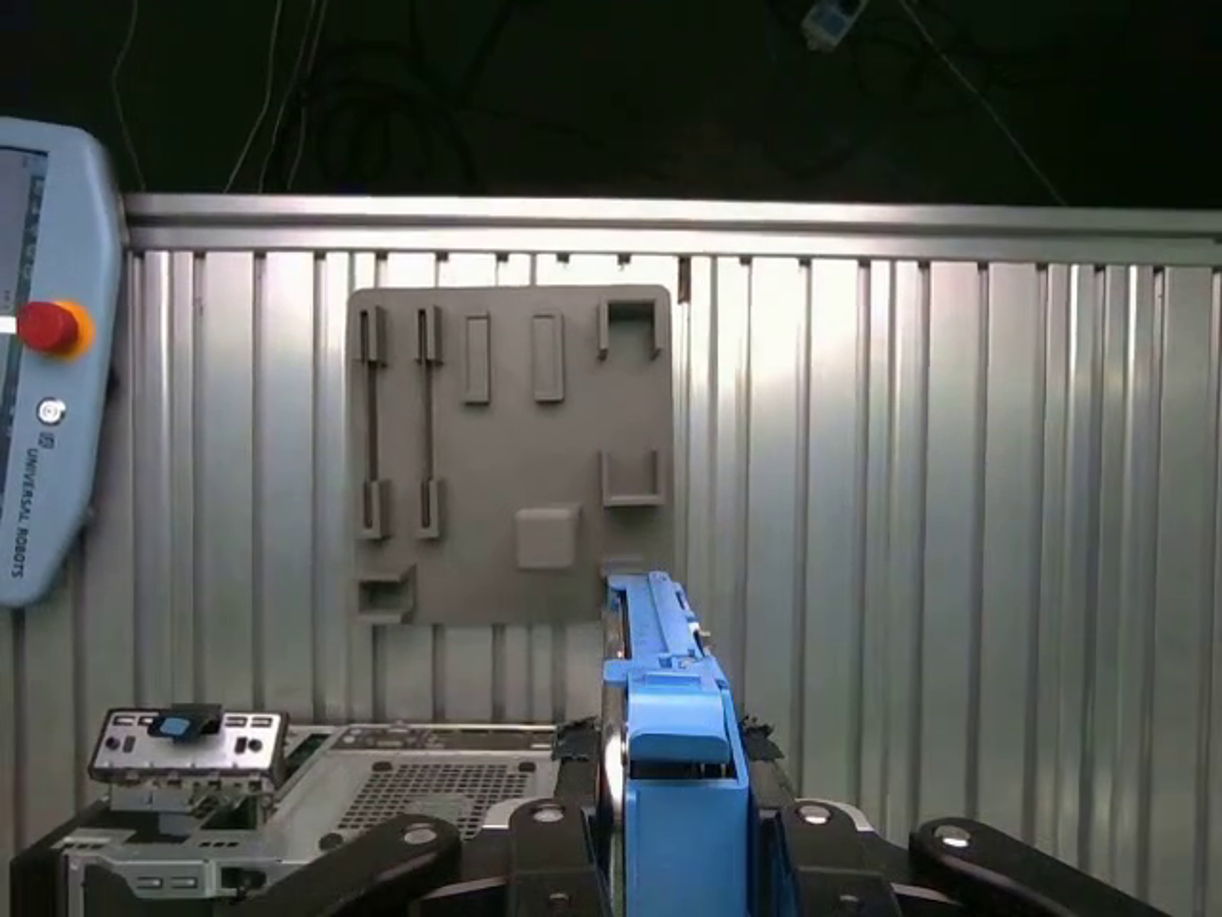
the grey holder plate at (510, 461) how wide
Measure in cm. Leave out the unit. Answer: 20.7
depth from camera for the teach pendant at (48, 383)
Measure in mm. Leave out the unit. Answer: 453
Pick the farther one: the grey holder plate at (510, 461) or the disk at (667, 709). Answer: grey holder plate
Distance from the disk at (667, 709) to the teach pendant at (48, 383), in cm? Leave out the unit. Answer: 48.5
